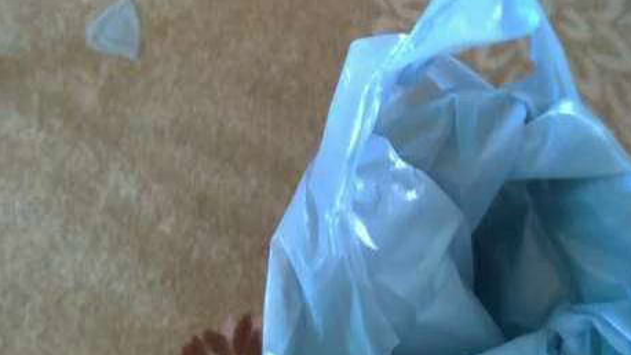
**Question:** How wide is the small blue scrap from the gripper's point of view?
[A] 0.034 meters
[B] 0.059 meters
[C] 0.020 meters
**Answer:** [B]

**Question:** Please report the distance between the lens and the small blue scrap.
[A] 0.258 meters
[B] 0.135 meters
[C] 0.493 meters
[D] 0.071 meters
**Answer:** [C]

